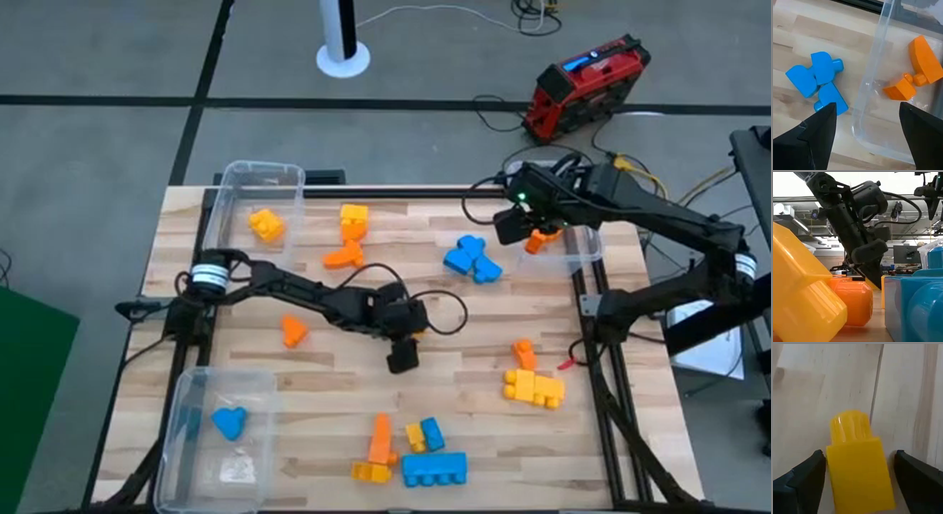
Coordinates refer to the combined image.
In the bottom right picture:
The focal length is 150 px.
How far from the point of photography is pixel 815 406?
0.119 meters

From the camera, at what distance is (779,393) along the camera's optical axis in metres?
0.121

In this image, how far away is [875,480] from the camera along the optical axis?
0.078 meters

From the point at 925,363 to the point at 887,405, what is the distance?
4.7cm

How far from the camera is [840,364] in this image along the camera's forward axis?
0.414 ft

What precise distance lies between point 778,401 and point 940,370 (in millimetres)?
132

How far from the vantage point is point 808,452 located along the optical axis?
0.112 m

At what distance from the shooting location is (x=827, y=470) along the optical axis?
0.351ft

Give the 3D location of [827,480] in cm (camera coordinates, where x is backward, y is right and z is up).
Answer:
(-10.8, -2.2, -3.7)

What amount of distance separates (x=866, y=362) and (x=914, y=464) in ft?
0.289

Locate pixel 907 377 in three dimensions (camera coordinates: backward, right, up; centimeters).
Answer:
(-12.4, 3.9, 4.1)

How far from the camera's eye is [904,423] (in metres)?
0.117

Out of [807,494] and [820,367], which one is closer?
[807,494]

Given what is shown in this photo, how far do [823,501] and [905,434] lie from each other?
0.252 ft

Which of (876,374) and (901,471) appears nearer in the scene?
(901,471)

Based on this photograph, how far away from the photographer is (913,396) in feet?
0.398

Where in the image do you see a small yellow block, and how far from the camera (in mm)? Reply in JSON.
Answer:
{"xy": [856, 467], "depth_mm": 78}

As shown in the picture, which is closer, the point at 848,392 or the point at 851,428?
the point at 851,428
